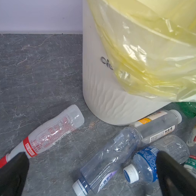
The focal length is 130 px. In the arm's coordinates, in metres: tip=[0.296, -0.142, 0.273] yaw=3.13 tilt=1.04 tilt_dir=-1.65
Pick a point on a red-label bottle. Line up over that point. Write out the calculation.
Red-label bottle: pixel (54, 130)
Where the gripper would land: (74, 171)
Offset right in the image ≈ -0.053 m
Offset up in the image ≈ 0.074 m
Image right, in the arm's axes = (cos(yaw), sin(yaw)) = (cos(3.13), sin(3.13)) = (-1.000, 0.012)
Image up, in the arm's axes = (-sin(yaw), cos(yaw)) = (-0.012, -1.000)
Move = offset right · image right + offset up · image up = -0.053 · (-1.000, 0.012) + 0.074 · (-0.012, -1.000) = (0.052, -0.075) m
New position = tip + move = (0.296, -0.142) + (0.052, -0.075) = (0.348, -0.217) m
Length of the move = √(0.052² + (-0.075)²) = 0.091 m
Lined up before the move (within 0.02 m)? 0.091 ≥ 0.02, so no
